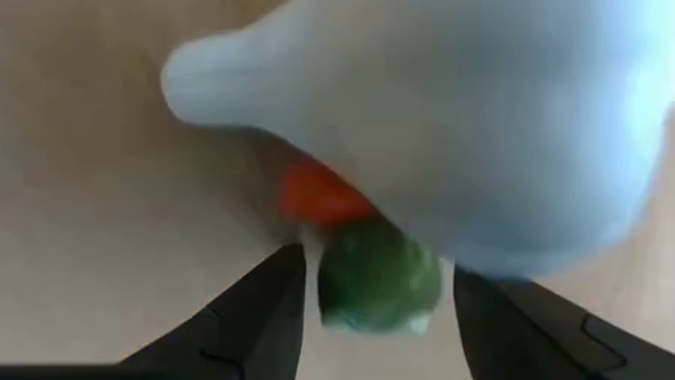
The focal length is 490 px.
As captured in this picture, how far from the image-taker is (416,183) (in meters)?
0.060

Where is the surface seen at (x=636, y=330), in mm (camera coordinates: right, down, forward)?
(96, 45, 156)

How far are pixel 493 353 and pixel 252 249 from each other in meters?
0.057

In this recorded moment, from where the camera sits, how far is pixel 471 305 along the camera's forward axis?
95 mm

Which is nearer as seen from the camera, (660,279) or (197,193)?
(197,193)

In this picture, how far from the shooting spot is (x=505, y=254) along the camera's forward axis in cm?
6.0

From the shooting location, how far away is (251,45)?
0.239ft

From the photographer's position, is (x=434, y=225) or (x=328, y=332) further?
(x=328, y=332)

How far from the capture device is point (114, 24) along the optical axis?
3.29 inches

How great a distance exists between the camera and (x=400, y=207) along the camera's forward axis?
63mm

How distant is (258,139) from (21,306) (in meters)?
0.069

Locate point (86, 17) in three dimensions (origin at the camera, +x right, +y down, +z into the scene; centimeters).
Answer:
(-4.3, -2.9, 8.2)

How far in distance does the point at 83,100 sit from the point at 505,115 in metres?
0.075

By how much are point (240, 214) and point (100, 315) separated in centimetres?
4.4

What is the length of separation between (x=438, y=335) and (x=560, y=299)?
0.217 ft

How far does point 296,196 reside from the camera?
0.306 ft

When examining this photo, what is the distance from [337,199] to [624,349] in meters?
0.049

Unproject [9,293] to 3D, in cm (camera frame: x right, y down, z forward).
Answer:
(-7.4, 2.3, 11.0)

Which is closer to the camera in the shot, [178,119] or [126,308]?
[178,119]

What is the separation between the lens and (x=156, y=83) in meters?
0.090

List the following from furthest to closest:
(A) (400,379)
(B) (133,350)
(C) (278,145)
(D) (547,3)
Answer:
(A) (400,379) > (B) (133,350) > (C) (278,145) > (D) (547,3)

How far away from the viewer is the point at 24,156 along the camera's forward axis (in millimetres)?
93

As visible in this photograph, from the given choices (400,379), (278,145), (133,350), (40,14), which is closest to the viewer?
(40,14)
